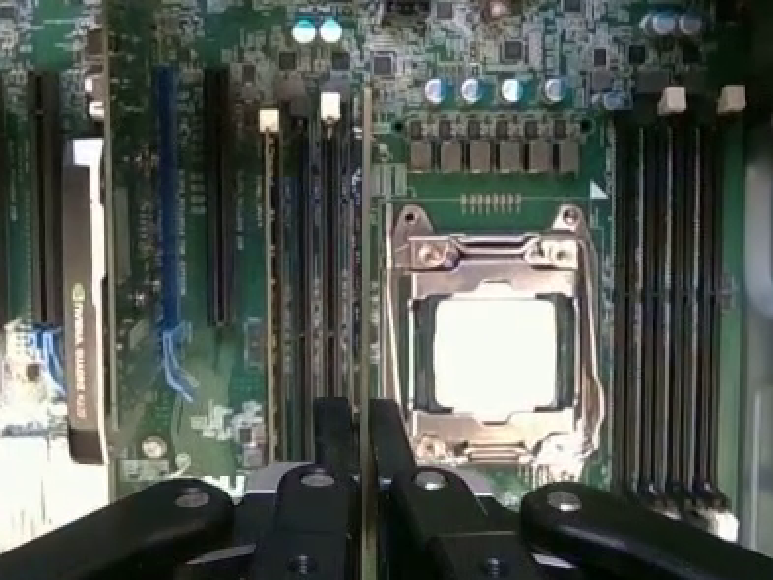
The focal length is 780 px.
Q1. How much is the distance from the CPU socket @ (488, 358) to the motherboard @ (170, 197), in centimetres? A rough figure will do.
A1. Approximately 13 cm

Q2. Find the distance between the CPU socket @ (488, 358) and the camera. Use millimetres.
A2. Approximately 270 mm

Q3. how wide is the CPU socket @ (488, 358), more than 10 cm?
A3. No

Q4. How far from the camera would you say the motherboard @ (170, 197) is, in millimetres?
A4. Approximately 273 mm

